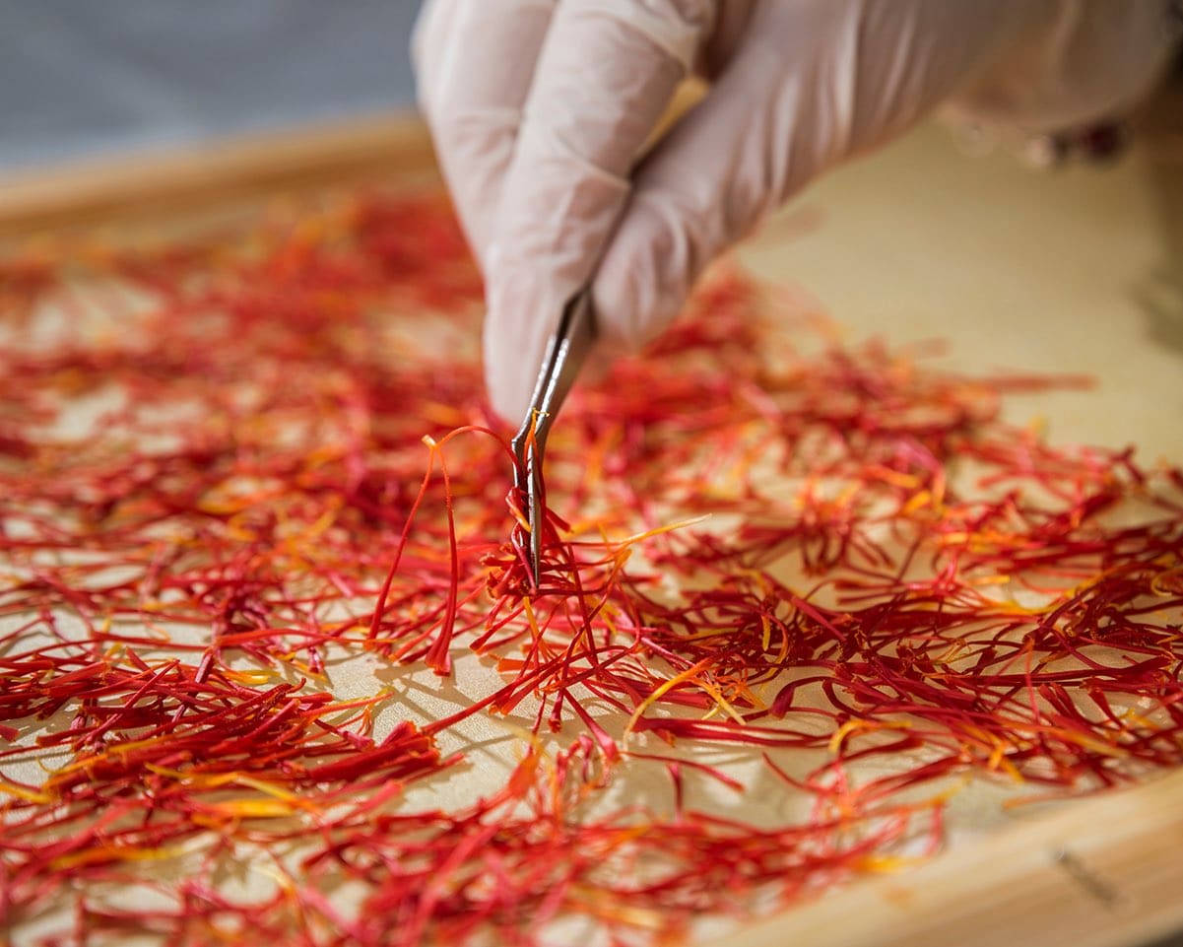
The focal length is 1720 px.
How far from the camera would you say the metal tweezers is?
1: 25cm
2: 8cm
3: 12cm
4: 17cm
=> 1
